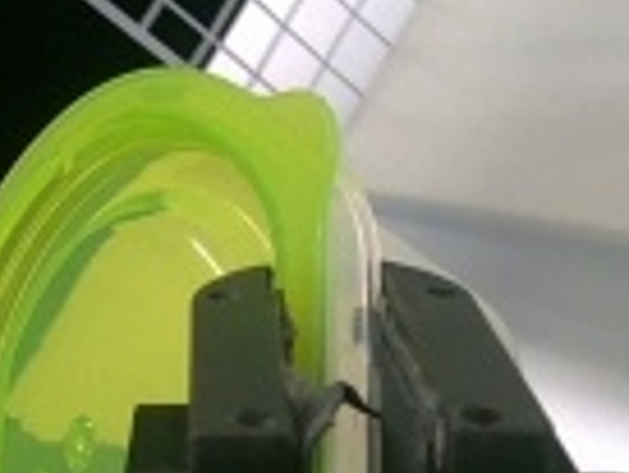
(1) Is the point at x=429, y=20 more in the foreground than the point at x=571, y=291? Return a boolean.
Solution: False
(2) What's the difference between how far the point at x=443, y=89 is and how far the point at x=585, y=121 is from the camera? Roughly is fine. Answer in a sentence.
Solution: That's about 0.07 m.
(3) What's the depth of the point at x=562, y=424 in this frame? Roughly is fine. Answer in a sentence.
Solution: It's 0.29 m away.
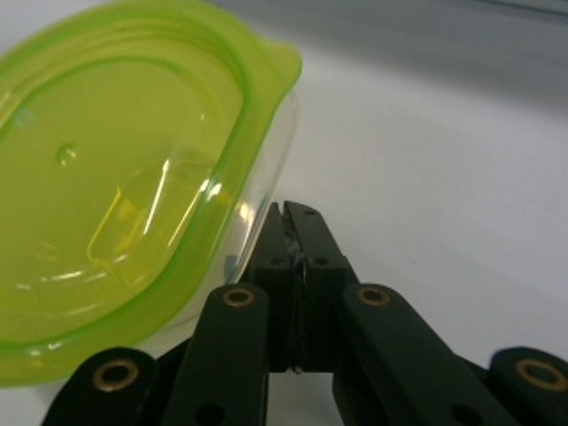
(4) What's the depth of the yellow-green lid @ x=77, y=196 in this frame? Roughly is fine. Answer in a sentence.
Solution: It's 0.16 m away.
